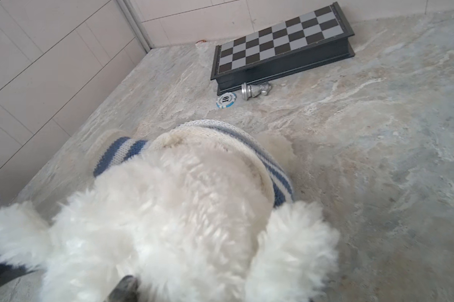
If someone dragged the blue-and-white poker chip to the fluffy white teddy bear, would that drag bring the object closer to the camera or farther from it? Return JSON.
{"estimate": "closer"}
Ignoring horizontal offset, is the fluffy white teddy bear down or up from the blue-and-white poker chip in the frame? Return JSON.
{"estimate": "down"}
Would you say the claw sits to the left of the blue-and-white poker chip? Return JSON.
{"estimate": true}
